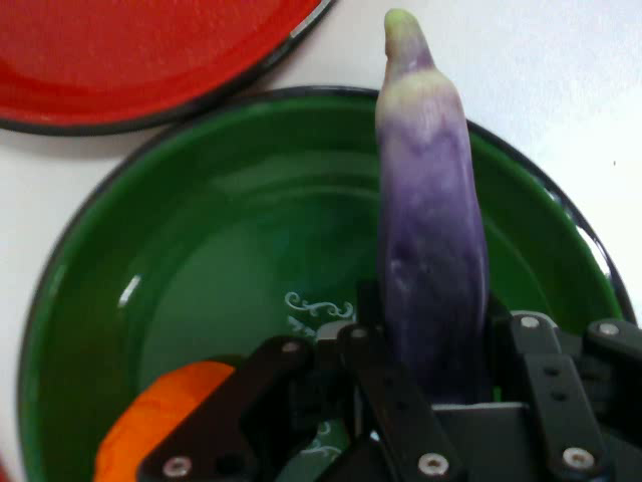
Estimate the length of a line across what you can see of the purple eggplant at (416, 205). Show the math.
Real size: about 2.5 cm
Opposite edges: (380, 207), (477, 204)
Size in the image = sqrt((477 - 380)^2 + (207 - 204)^2) = 97 px
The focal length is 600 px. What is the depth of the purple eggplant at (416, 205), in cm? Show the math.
Depth = focal length * real size / size in the image = 600 * 2.5 / 97 = 15.5 cm
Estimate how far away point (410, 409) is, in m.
0.11
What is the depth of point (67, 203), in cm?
25.0
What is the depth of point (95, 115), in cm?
22.1
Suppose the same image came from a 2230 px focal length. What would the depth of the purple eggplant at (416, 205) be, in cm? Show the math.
Depth = focal length * real size / size in the image = 2230 * 2.5 / 97 = 57.5 cm
